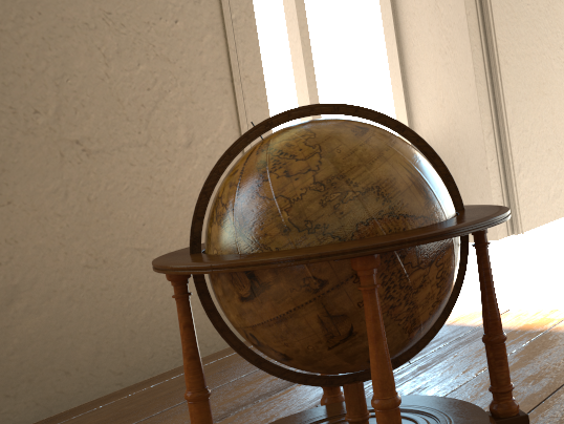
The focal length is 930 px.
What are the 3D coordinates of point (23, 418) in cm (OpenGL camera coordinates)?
(-144, -115, -532)

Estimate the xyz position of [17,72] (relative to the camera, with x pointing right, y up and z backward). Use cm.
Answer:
(-153, 81, -547)

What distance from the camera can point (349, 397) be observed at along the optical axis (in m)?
3.34

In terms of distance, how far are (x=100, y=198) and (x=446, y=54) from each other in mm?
5886

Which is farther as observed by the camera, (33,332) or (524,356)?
(33,332)

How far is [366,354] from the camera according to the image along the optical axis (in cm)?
307

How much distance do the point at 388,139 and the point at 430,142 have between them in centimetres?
790

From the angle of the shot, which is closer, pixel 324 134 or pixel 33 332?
pixel 324 134

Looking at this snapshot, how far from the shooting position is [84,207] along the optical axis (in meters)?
5.78

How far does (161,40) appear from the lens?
6.42 meters

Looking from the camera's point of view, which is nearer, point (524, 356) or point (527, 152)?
point (524, 356)

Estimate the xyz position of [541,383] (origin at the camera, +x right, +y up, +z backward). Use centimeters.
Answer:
(127, -84, -449)

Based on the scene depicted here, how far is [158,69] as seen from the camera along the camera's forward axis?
20.9 feet

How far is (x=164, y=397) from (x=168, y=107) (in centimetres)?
202

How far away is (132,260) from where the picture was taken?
19.8 feet

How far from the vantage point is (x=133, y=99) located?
6173 mm

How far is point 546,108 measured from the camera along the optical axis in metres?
11.8

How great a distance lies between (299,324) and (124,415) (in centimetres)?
253

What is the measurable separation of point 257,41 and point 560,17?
21.7 feet

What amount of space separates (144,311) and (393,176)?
11.2 ft

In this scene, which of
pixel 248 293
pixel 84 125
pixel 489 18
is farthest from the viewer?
pixel 489 18

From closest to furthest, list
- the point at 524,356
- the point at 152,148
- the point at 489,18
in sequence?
the point at 524,356, the point at 152,148, the point at 489,18

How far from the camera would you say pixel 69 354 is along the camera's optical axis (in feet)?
18.4
